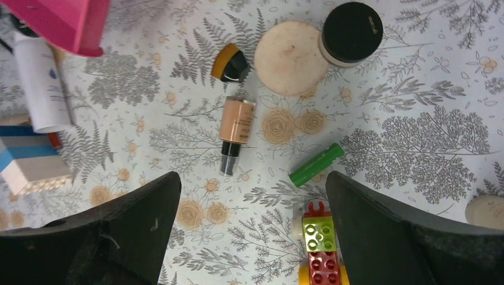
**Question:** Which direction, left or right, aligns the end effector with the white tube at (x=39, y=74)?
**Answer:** left

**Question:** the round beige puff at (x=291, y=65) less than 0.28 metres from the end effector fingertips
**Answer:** yes

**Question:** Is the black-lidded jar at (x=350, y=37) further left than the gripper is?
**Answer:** no

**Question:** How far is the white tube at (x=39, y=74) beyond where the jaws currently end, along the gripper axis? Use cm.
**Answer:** 22.4 centimetres

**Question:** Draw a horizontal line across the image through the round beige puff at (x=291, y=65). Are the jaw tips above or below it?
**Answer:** below

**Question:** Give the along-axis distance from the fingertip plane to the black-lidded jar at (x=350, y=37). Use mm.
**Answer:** 175 millimetres

